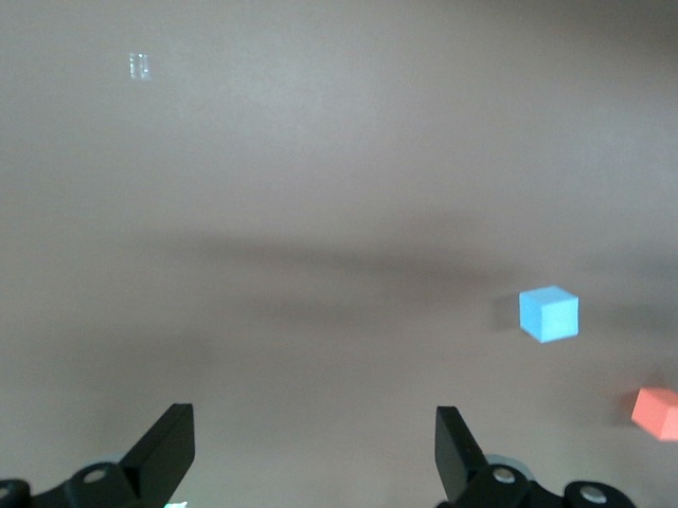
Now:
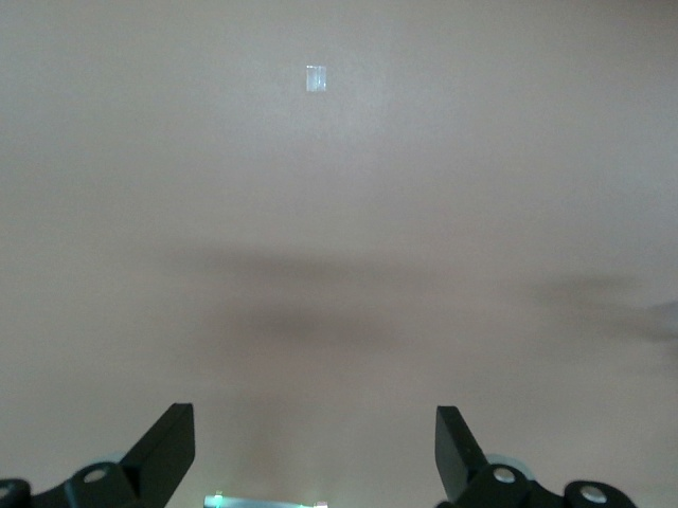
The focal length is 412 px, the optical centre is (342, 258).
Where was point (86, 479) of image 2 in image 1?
on the gripper
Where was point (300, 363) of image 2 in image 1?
[146, 359]
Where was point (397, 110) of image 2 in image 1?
[230, 105]
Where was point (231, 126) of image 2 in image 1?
[52, 116]
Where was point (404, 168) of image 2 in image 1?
[240, 164]
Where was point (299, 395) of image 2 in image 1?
[148, 391]
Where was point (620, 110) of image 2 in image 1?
[450, 112]
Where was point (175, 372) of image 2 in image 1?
[9, 372]
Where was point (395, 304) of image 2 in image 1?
[241, 298]
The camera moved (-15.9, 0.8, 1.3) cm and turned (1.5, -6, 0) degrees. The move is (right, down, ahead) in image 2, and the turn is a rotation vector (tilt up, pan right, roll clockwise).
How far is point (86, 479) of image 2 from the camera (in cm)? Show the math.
In image 1: it moves with the camera, so can't triangulate
Depth by eye ~ 10.2 cm
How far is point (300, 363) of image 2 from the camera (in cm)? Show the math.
In image 1: (146, 359)
Lens distortion: small
Without the rotation = (146, 359) rotated by (-1.5, 6, 0) degrees = (195, 366)
Disparity in x = 195 - 300 = -105 px
Pixels from centre = 195 - 342 = -147 px
Depth = (focal length * move right - pixels from centre * move ahead) / disparity = (412 * (-15.9) - (-147) * 1.3) / (-105) = (-6550.8 - (-191.1)) / (-105) = -6359.7 / (-105) = 60.6 cm
